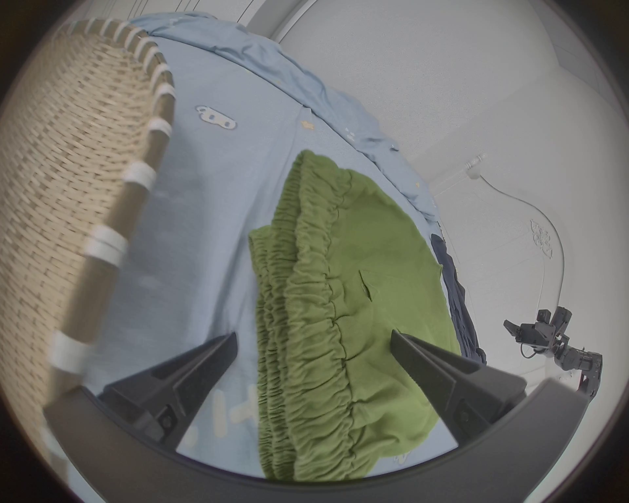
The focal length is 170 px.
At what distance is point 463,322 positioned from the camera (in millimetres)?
436

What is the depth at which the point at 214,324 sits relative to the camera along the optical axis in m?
0.077

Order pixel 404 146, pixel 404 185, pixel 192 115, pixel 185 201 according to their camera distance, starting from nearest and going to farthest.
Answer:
pixel 185 201 < pixel 192 115 < pixel 404 185 < pixel 404 146

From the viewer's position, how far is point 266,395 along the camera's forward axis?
2.89 inches

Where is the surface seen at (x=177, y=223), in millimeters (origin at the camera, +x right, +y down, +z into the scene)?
(-81, -17, 84)

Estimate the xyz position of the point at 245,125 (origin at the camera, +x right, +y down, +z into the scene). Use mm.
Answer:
(-80, -148, 164)

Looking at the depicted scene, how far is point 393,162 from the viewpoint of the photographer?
1.647ft

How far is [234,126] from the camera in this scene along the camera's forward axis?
152 millimetres

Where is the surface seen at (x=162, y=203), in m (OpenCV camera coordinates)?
(-0.093, -0.029, 0.081)

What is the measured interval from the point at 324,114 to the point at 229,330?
0.478 metres

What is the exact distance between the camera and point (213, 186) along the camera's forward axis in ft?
0.361

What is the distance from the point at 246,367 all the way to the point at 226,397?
1.9 centimetres

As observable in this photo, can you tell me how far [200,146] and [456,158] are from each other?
162.7 cm

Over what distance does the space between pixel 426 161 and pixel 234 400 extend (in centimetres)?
185.3

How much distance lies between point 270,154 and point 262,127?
0.057m

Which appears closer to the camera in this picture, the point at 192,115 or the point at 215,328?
the point at 215,328

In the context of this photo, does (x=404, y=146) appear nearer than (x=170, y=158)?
No

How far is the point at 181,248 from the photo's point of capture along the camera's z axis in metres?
0.081

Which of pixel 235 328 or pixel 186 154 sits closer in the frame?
pixel 235 328

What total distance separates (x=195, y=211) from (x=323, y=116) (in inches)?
16.42

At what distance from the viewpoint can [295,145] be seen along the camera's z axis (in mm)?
212

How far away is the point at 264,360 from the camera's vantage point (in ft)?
0.270

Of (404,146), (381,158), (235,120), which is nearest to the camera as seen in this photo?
(235,120)
